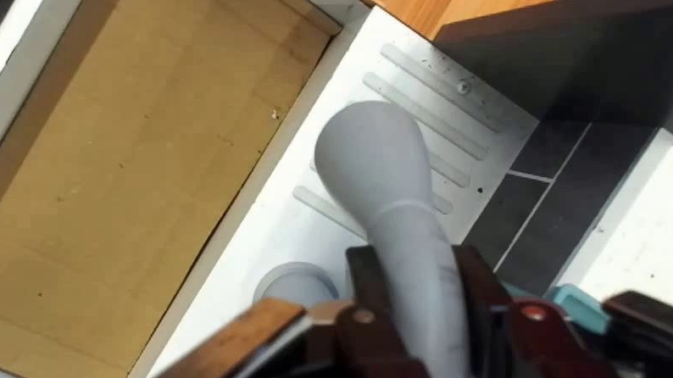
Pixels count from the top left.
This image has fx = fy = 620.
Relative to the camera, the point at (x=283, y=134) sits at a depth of 0.40 m.
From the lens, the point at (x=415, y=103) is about 0.35 m away.
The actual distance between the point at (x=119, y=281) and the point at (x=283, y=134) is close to 0.16 m.
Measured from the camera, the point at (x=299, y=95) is 0.44 m away.
